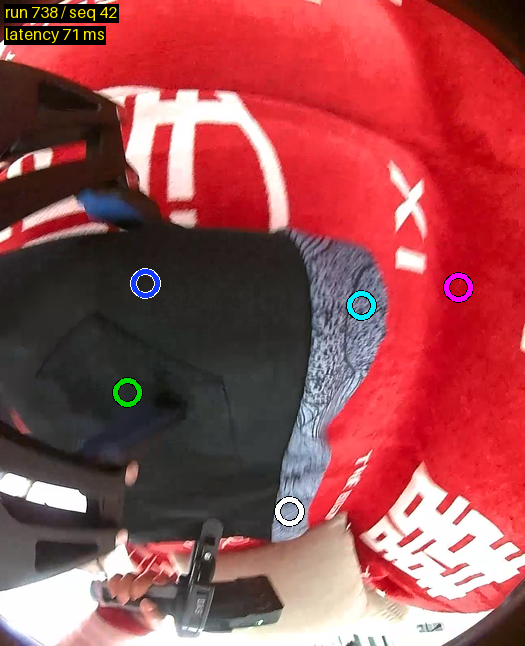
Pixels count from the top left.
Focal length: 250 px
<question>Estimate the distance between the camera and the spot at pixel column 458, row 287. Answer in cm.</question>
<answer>~18.7 centimetres</answer>
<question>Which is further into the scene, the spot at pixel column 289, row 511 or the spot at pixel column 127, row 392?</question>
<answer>The spot at pixel column 289, row 511</answer>
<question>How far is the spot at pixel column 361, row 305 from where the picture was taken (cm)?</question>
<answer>~9.0 centimetres</answer>
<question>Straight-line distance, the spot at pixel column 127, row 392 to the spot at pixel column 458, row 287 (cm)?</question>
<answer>~28.9 centimetres</answer>
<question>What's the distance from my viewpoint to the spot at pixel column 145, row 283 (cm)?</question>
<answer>~7.8 centimetres</answer>
